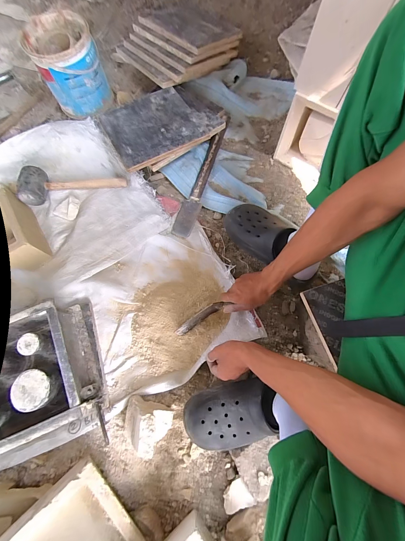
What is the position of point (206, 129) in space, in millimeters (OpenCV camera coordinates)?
(12, -385, 678)

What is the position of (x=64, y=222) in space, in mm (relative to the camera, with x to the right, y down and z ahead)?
(-380, -132, 682)

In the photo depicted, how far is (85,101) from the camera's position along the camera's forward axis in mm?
715

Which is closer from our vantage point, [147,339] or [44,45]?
[147,339]

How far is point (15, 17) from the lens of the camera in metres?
0.897

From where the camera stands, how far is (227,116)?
752mm

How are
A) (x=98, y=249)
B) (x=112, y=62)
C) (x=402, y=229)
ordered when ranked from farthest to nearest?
(x=112, y=62), (x=98, y=249), (x=402, y=229)

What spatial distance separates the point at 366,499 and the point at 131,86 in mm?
1066

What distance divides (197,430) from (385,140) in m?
0.560

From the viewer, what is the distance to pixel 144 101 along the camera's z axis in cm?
71.4

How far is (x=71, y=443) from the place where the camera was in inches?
21.22

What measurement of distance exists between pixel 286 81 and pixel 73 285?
911mm

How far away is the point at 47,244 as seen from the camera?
649 millimetres

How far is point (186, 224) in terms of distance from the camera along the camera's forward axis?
676 mm

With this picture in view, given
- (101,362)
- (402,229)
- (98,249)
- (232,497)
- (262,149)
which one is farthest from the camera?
(262,149)

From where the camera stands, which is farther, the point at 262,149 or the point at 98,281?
the point at 262,149

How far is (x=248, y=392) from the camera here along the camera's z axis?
481 mm

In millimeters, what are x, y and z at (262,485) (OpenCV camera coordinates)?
(112, 400, 461)

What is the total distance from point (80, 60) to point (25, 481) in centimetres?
98.7

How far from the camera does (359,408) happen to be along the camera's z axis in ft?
0.855

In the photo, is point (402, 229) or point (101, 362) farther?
point (101, 362)

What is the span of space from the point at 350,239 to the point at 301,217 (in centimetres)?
32.8

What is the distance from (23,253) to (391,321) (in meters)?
0.722
